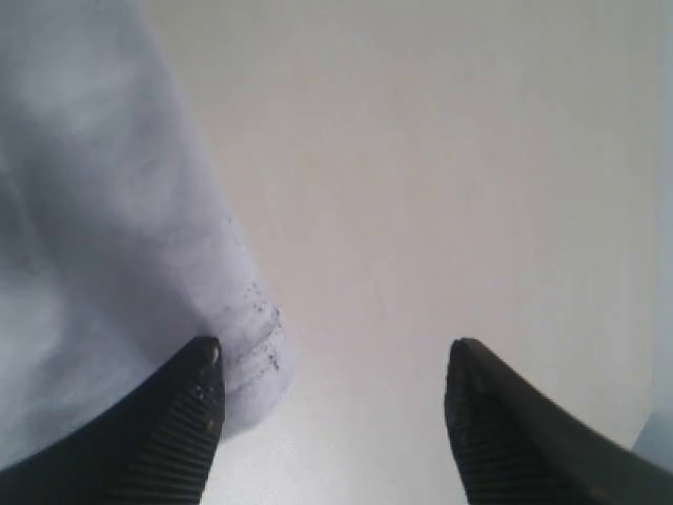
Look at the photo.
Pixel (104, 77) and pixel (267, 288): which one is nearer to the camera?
pixel (104, 77)

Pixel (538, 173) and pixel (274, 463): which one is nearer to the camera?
pixel (274, 463)

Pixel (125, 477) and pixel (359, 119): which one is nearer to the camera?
pixel (125, 477)

